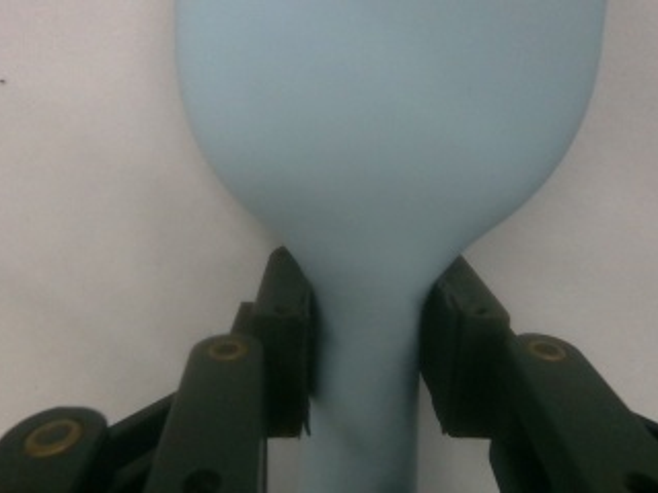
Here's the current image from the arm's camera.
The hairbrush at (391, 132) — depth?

7.2 centimeters

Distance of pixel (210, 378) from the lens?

6.0 centimeters

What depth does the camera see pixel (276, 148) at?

7.5 centimeters

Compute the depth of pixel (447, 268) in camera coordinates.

8.5 centimeters

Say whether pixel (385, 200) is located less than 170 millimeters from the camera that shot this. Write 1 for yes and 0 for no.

1

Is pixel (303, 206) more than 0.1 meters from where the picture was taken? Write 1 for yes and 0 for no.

0

